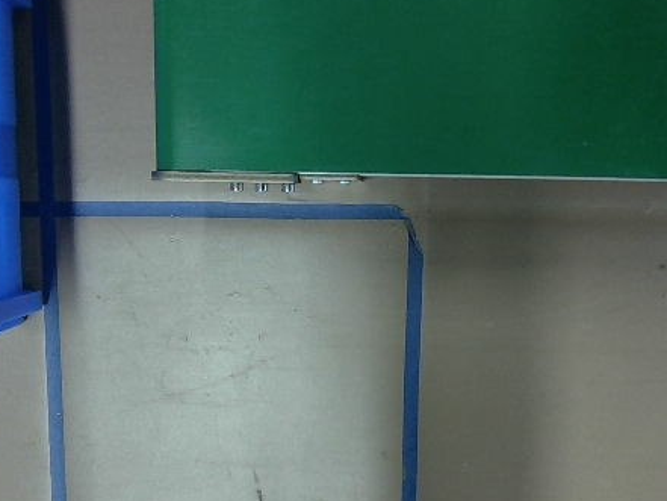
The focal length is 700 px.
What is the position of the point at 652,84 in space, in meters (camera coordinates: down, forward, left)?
(-0.088, 0.377, -0.170)

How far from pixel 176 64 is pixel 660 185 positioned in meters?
0.305

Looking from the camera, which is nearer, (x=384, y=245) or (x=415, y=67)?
(x=415, y=67)

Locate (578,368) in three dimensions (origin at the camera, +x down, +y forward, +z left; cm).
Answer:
(7.8, 45.7, -16.2)

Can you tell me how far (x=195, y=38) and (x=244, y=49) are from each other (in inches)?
1.03

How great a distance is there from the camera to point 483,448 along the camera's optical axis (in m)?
0.463

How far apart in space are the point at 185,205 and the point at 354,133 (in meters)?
0.135

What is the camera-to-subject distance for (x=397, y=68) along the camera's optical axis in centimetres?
37.9

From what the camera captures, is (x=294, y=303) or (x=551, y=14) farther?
(x=294, y=303)

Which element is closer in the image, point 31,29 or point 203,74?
point 203,74

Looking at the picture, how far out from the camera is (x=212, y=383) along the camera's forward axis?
465 mm

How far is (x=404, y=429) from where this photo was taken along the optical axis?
1.521ft

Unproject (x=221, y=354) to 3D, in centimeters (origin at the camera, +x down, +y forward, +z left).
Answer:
(6.9, 46.4, 7.4)

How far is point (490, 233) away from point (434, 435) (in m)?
0.139

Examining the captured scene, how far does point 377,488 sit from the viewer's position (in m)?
0.467

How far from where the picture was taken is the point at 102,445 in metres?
0.471

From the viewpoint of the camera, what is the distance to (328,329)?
0.460 metres

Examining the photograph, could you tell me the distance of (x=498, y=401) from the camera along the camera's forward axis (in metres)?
0.461

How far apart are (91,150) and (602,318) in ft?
1.142

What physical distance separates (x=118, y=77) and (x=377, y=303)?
21.8 centimetres

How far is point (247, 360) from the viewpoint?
0.464 metres
